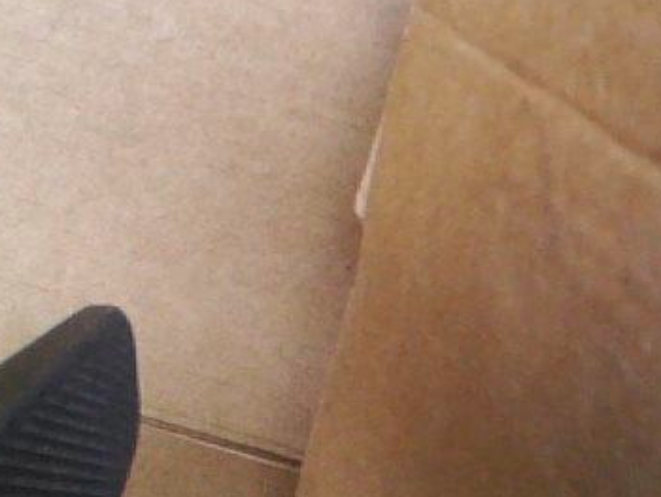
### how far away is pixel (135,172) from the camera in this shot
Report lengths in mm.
177

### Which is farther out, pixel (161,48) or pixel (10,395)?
pixel (161,48)

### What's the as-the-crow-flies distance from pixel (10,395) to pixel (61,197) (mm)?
88

